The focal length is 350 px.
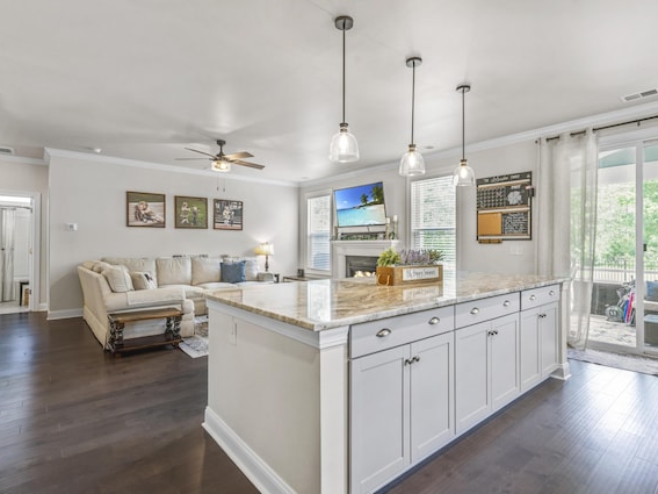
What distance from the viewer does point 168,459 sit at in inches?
80.7

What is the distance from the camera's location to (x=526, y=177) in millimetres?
4490

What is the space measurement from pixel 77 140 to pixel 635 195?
7.02m

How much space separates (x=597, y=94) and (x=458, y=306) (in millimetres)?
2827

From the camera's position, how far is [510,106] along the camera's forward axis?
3.64m

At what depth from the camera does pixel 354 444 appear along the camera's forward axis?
1.56m

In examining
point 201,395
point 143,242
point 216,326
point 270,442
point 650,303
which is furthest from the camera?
point 143,242

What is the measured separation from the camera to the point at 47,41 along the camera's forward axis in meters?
2.54

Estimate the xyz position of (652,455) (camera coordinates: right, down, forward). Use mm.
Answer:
(1902, 1219, 2018)

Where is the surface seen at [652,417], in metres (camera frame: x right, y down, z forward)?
(2.30, 1.21, 2.44)

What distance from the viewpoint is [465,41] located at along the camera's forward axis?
2.45m

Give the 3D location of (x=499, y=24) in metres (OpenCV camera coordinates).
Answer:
(1.11, -1.44, 2.26)

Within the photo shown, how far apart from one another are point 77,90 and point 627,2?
4291mm

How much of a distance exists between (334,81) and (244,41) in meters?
0.90

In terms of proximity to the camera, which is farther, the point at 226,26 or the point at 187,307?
the point at 187,307

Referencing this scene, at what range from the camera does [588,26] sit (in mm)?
2256

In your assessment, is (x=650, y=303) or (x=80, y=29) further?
(x=650, y=303)

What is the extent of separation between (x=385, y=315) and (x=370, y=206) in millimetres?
5101

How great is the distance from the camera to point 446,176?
544 cm

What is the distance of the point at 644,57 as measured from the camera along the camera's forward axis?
264cm

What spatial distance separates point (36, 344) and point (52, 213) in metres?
2.26

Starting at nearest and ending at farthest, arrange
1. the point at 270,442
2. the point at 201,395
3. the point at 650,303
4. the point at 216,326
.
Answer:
the point at 270,442, the point at 216,326, the point at 201,395, the point at 650,303

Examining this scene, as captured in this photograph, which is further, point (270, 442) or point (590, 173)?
point (590, 173)
